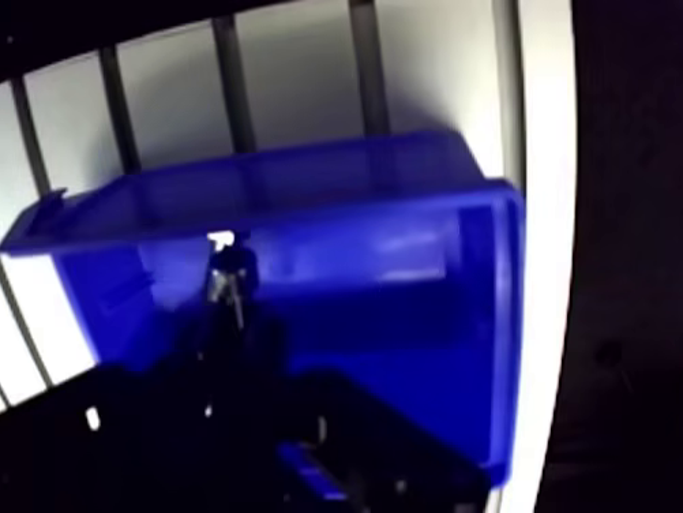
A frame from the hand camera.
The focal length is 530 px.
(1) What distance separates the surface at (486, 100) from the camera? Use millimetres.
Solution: around 177 mm
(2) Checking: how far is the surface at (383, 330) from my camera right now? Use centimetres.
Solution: around 21.0 cm
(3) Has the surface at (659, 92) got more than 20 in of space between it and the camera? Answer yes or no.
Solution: yes
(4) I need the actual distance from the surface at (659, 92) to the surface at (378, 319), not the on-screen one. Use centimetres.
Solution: around 112.9 cm
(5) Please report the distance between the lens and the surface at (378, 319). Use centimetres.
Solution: around 21.1 cm
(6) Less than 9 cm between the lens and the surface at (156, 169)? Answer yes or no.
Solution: no
